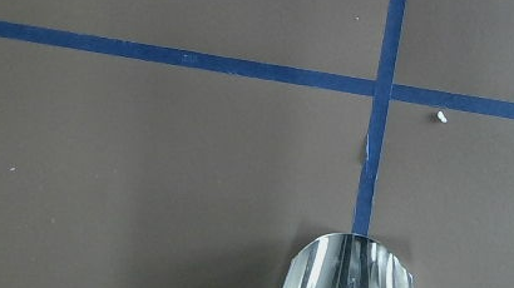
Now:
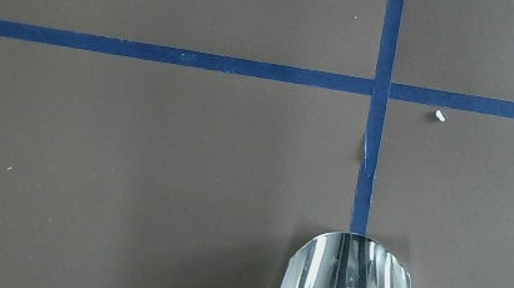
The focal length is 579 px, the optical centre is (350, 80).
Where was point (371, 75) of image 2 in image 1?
[373, 77]
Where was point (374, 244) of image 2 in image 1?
[376, 245]
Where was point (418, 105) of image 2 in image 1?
[419, 107]
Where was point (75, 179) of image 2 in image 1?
[77, 180]
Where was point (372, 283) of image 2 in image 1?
[375, 284]
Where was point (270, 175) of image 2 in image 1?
[272, 177]
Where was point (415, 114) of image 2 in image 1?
[417, 115]
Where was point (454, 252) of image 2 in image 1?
[456, 253]
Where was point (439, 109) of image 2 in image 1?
[441, 110]
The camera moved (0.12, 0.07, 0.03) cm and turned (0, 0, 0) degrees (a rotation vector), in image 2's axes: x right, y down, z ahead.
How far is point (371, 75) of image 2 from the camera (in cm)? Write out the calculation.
In image 1: (373, 77)
Lens distortion: small
Corrected for the turn = (373, 77) rotated by (0, 0, 0) degrees = (373, 77)
Shift in x = 373 - 371 = 2 px, too small to triangulate
Depth by eye ~ 35.6 cm
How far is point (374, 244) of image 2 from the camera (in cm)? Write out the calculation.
In image 1: (376, 245)
Lens distortion: small
Corrected for the turn = (376, 245) rotated by (0, 0, 0) degrees = (376, 245)
Shift in x = 376 - 374 = 2 px, too small to triangulate
Depth by eye ~ 34.6 cm
